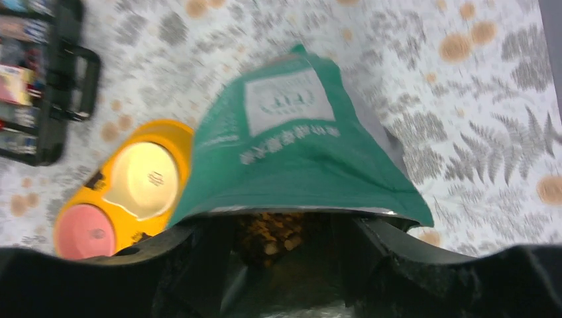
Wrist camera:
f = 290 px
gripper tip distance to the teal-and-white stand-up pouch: 26mm.
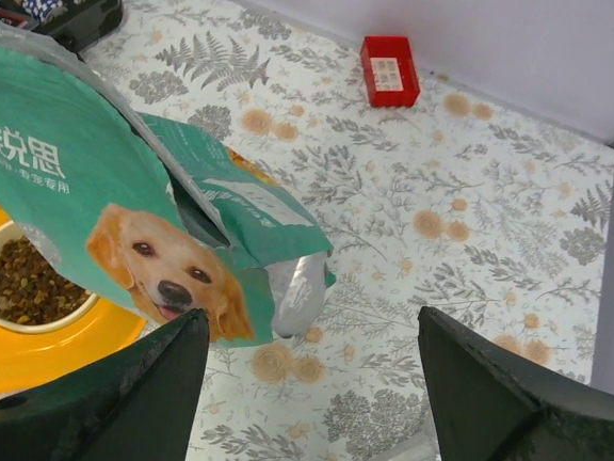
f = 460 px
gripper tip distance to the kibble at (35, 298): 411mm.
